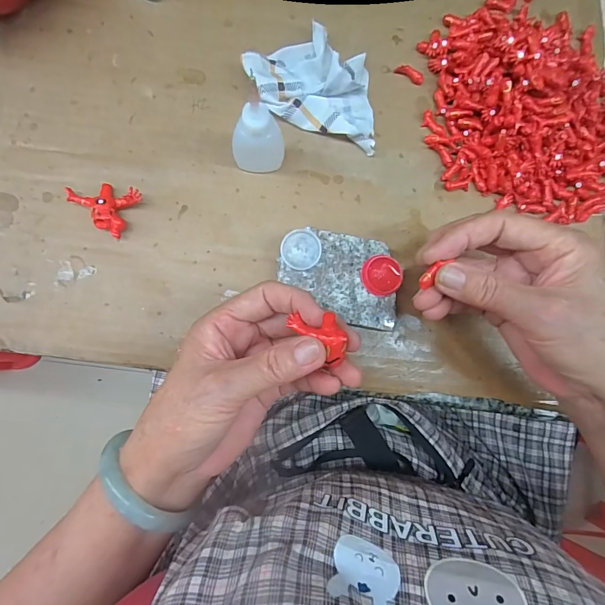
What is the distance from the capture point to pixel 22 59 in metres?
0.278

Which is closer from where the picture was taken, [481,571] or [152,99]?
[481,571]

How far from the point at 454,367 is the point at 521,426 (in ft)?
0.554

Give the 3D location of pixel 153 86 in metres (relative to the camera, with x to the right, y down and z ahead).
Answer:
(-0.109, -0.159, 0.281)

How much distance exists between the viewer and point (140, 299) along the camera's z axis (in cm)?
27.0

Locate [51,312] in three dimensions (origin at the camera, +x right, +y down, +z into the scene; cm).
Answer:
(-17.5, 0.7, 26.6)

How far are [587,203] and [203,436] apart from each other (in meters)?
0.314

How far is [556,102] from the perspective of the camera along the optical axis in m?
0.272

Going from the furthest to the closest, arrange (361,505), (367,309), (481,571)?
(367,309) → (361,505) → (481,571)

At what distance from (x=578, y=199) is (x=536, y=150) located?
0.052 metres

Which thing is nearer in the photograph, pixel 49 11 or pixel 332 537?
pixel 332 537

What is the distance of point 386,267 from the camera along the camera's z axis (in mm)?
261

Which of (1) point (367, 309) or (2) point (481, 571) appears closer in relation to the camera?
(2) point (481, 571)

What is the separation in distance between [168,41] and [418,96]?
193 mm

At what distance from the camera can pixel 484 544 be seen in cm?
19.7

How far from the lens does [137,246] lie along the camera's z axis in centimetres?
27.3

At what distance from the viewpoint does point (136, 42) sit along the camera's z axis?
0.284 meters

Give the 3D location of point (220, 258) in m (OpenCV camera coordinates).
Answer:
(-0.059, -0.032, 0.276)

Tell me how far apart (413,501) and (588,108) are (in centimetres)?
30.3

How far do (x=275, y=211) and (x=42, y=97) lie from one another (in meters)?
0.186

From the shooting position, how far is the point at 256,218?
279mm

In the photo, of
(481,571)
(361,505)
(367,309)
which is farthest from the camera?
(367,309)

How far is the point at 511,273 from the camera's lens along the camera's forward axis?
0.231m
